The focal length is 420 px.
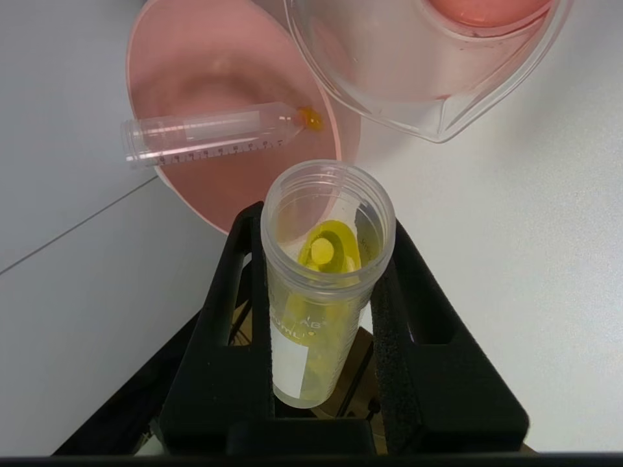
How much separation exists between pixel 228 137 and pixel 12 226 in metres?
0.20

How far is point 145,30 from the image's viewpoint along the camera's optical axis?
22.3 cm

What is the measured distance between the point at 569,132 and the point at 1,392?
21.49 inches

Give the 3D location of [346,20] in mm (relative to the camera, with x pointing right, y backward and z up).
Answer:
(20, -243, 124)

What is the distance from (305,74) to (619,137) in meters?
0.17

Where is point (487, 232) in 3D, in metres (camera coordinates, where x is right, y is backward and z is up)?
(0.109, -0.271, 0.001)

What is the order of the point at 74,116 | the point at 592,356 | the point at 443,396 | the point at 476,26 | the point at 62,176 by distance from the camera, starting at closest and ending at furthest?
the point at 443,396 → the point at 476,26 → the point at 592,356 → the point at 74,116 → the point at 62,176

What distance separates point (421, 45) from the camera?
22.9 cm

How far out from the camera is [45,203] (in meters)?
0.33

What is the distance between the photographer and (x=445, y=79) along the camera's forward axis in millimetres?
232

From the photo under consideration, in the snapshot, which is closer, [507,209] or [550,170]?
[550,170]

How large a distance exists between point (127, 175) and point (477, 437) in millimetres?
408

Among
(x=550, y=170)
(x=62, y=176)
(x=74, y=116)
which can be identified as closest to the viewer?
(x=550, y=170)

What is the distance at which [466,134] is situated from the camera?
0.799 feet

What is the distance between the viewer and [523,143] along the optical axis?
0.23 metres

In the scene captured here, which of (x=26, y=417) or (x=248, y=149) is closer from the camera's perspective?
(x=248, y=149)

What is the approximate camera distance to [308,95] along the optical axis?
0.27m

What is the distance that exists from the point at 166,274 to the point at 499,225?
18.92 inches

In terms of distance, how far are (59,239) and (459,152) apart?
345 millimetres

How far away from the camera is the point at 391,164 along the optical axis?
281 mm

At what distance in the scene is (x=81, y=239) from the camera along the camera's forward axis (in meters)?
0.40

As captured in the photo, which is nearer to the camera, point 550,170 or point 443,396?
point 443,396

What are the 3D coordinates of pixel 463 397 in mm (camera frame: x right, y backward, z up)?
(24, -70, -27)
